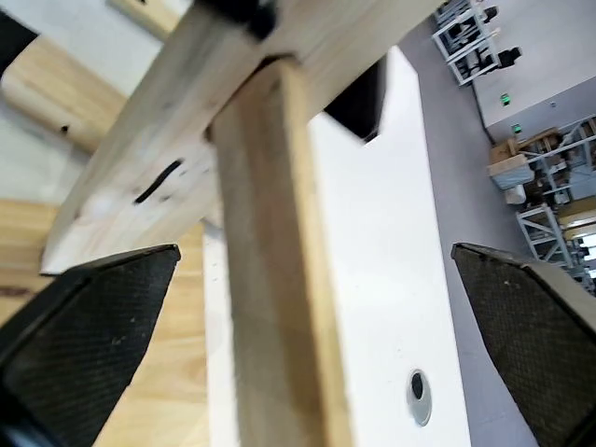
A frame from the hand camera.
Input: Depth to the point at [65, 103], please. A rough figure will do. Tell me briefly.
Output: 6 in, roughly.
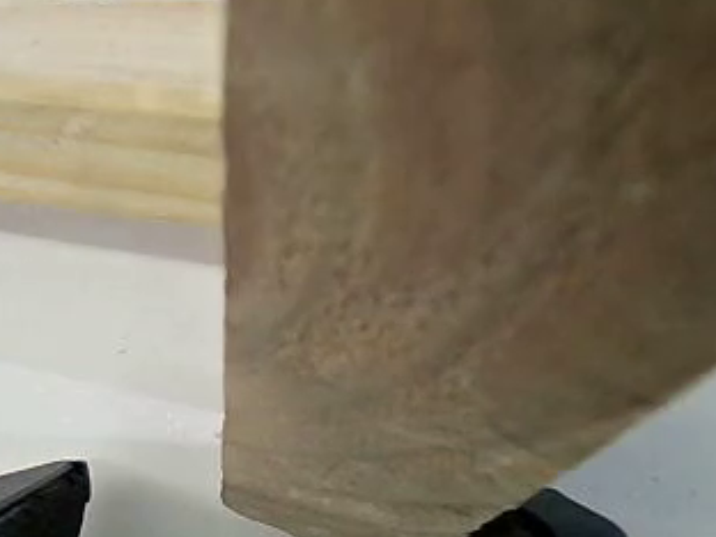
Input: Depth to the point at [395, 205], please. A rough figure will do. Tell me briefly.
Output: 2 in, roughly.
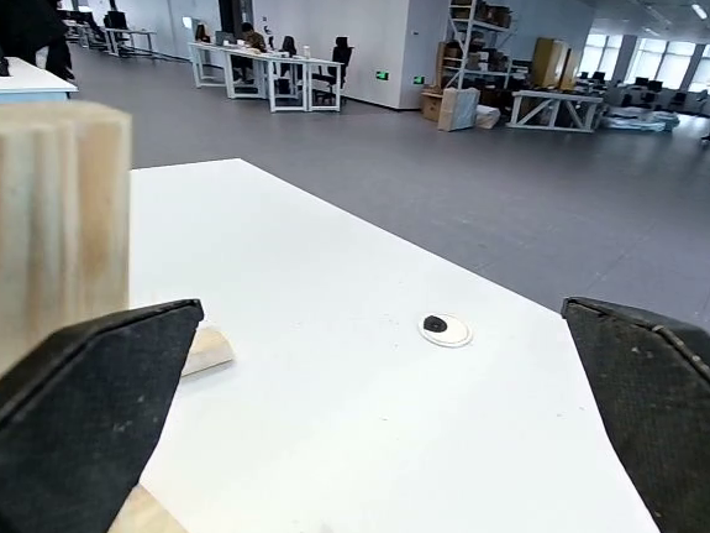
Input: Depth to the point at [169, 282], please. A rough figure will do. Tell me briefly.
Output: 17 in, roughly.
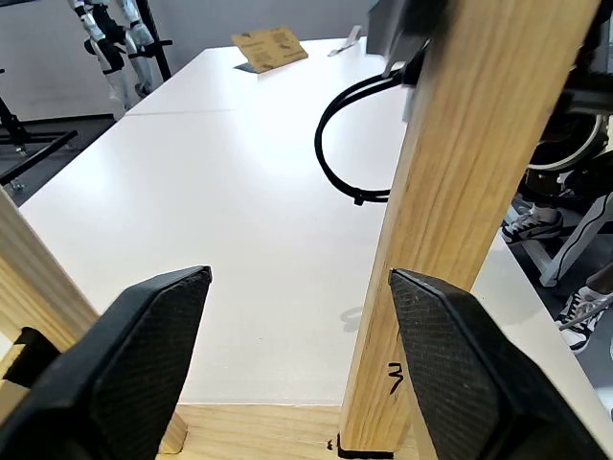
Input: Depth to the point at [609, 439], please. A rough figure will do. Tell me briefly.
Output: 8 in, roughly.
